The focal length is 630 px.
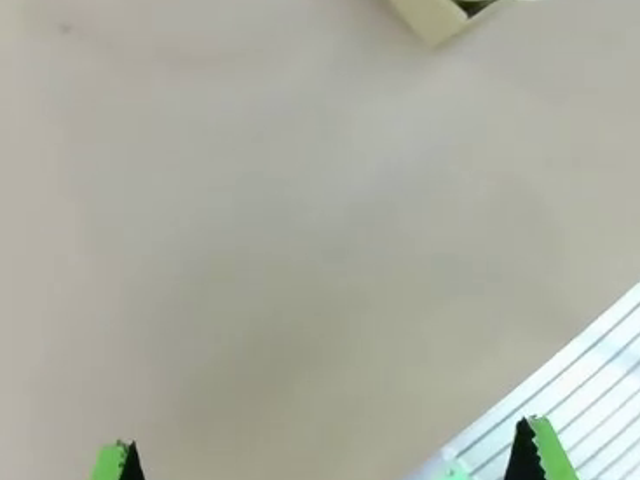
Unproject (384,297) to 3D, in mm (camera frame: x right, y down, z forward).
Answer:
(50, 44, 488)

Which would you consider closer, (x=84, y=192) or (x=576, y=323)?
(x=84, y=192)

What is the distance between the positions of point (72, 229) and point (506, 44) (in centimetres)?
37.6

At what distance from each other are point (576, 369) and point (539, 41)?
0.33m

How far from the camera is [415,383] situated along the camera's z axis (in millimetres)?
497

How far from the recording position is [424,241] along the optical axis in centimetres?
49.2

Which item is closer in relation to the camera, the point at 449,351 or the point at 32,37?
the point at 32,37

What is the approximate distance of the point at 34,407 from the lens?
1.417 ft

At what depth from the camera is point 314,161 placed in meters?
0.47

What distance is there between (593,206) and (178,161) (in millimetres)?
354

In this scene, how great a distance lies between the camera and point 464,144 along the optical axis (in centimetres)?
49.6

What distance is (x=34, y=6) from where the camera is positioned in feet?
1.38

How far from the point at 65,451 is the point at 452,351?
31.8cm

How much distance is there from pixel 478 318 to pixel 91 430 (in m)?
0.32

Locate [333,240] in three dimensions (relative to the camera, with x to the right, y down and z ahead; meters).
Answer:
(0.011, 0.000, 0.476)

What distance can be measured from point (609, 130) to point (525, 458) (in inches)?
18.86

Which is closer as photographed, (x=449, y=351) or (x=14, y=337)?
(x=14, y=337)

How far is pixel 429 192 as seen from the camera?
49.1 centimetres

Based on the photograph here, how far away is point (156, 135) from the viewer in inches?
17.49

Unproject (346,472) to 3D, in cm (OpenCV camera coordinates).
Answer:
(2.3, 18.7, 48.9)

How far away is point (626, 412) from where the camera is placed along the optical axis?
0.62 m
